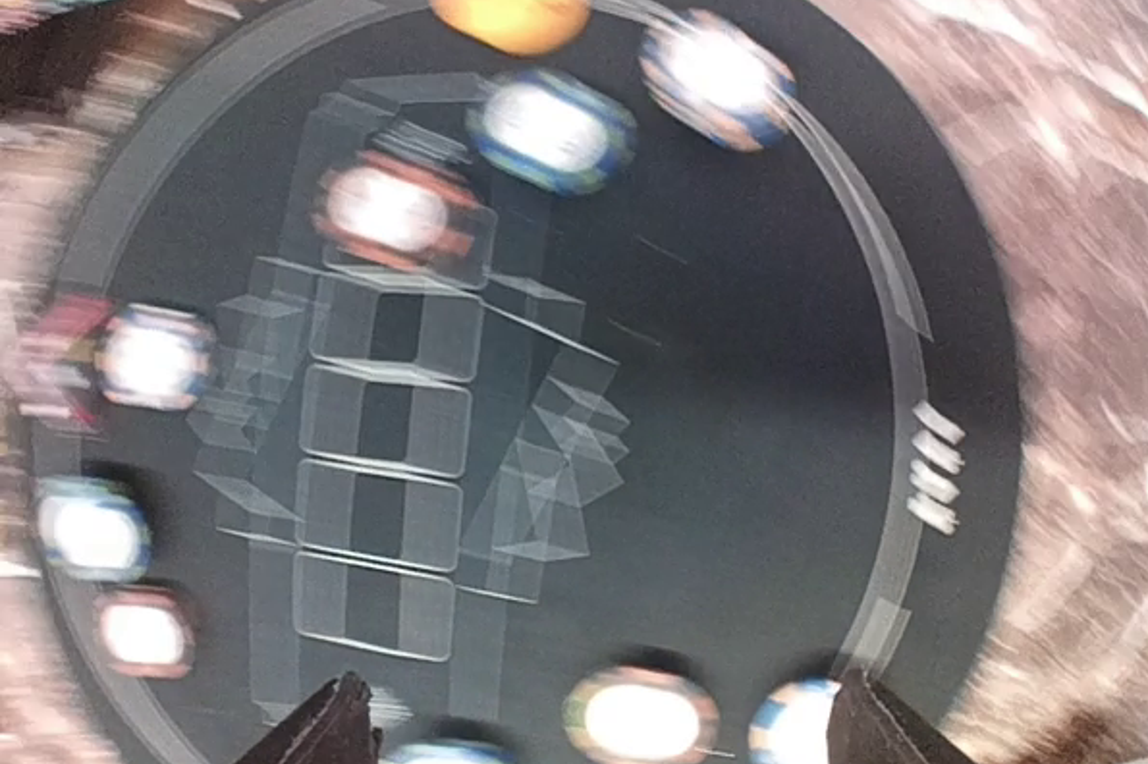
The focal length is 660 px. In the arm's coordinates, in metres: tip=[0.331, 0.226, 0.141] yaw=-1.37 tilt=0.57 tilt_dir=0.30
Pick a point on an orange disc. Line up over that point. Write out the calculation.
Orange disc: pixel (521, 6)
Where the gripper would land: (627, 579)
Offset right in the picture ≈ -0.042 m
Offset up in the picture ≈ 0.231 m
Picture right, in the arm's axes = (cos(yaw), sin(yaw)) = (cos(-1.37), sin(-1.37)) = (0.199, -0.980)
Picture up, in the arm's axes = (-sin(yaw), cos(yaw)) = (0.980, 0.199)
Move = offset right × picture right + offset up × picture up = -0.042 × (0.199, -0.980) + 0.231 × (0.980, 0.199) = (0.218, 0.087) m
Target = tip + move = (0.331, 0.226) + (0.218, 0.087) = (0.549, 0.313) m
Distance to move = √(0.218² + 0.087²) = 0.235 m
Lined up before the move (within 0.02 m)? 0.235 ≥ 0.02, so no
